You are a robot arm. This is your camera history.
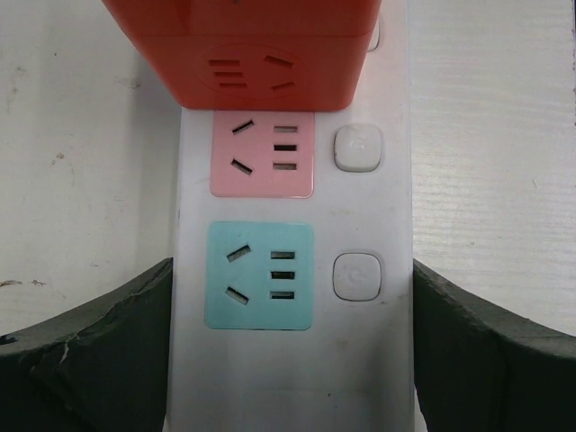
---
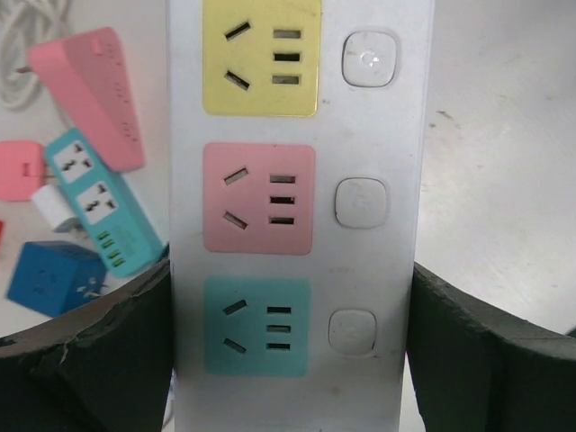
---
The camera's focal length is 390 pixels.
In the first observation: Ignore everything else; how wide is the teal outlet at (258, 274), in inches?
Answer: 1.3
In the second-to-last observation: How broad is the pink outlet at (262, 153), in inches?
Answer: 1.3
